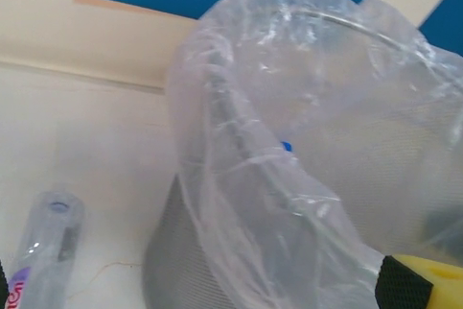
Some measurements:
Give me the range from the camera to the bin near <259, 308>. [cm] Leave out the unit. 20.4
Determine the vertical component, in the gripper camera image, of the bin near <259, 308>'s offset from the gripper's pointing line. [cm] 10.1 down
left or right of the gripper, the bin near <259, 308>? right
